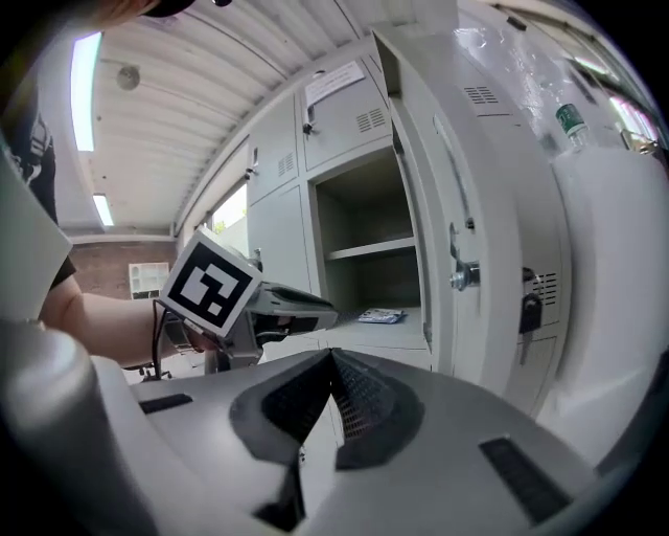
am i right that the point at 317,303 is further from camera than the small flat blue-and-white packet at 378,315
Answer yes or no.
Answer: no
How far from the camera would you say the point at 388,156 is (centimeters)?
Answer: Maybe 31.6 centimeters.
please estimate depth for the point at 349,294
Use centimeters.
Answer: That's 59.6 centimeters.
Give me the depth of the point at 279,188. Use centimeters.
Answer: Depth: 46.2 centimeters.
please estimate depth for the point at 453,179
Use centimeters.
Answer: Roughly 9.8 centimeters from the viewpoint.
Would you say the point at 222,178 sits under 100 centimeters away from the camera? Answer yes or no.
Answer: no
